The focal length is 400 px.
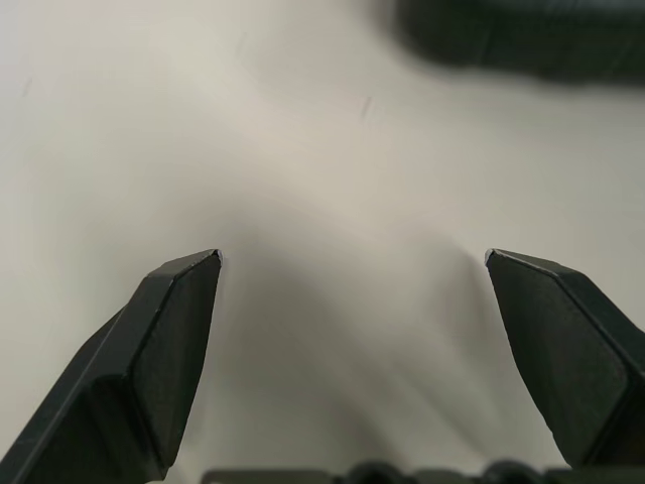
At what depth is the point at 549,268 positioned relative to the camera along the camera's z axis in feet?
0.26

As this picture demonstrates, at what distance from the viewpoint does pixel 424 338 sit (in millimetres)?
103

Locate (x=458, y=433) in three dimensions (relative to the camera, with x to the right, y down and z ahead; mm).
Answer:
(33, 45, 95)

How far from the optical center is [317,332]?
105 millimetres

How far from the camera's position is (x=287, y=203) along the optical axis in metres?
0.12

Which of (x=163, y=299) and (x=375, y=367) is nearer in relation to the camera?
(x=163, y=299)

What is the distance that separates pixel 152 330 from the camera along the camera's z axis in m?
0.06

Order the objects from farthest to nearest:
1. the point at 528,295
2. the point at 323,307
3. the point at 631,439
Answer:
the point at 323,307 > the point at 528,295 > the point at 631,439

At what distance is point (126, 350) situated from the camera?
0.06 m

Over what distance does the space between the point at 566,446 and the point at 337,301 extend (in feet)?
0.19

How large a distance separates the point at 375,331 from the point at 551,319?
43 millimetres

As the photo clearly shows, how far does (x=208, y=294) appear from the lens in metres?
0.09

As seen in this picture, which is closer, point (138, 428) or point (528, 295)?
point (138, 428)

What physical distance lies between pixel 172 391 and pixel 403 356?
5.7 cm

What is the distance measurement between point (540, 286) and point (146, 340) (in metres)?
0.07

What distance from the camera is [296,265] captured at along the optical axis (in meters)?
0.11

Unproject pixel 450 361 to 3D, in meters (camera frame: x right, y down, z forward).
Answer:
(0.033, 0.030, 0.100)

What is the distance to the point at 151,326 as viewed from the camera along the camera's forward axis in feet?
0.21

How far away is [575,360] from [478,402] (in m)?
0.03

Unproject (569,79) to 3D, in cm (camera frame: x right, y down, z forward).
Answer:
(8.2, -5.5, 12.9)

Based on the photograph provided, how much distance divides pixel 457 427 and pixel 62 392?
83 mm

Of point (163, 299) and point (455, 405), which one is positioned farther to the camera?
point (455, 405)

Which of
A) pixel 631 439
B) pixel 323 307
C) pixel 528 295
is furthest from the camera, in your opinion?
pixel 323 307
